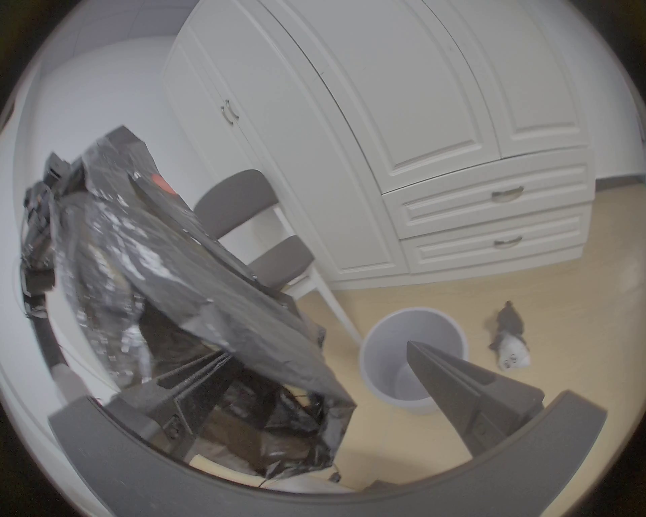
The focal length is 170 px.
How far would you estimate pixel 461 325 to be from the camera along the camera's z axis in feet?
1.567

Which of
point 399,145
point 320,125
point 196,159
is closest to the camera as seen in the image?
point 399,145

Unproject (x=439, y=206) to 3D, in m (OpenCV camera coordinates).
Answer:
(0.374, -0.168, 0.484)

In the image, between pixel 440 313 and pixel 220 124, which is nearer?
pixel 440 313

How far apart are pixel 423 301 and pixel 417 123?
636mm

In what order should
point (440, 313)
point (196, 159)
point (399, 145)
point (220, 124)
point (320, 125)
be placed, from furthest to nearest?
point (196, 159), point (220, 124), point (320, 125), point (399, 145), point (440, 313)

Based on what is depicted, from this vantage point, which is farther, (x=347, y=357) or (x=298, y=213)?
(x=298, y=213)

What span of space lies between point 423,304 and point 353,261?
0.361 metres

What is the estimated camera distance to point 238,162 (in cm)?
72.0

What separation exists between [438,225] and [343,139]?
1.389ft

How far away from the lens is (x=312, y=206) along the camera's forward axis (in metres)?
0.717

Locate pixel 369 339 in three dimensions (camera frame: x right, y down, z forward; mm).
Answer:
(113, 192, 392)

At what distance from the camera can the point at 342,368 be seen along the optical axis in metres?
0.596

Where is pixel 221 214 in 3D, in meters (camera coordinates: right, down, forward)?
(-0.435, -0.192, 0.670)

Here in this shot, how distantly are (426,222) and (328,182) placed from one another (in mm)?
378

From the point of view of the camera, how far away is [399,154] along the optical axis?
1.499 ft

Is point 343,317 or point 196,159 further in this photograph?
point 196,159

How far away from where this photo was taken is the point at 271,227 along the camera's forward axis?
902mm

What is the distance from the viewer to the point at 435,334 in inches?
14.70

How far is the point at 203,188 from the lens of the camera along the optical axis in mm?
894

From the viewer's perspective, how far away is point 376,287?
2.845 feet

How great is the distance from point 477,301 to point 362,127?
0.714 metres

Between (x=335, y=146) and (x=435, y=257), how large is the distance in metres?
0.549
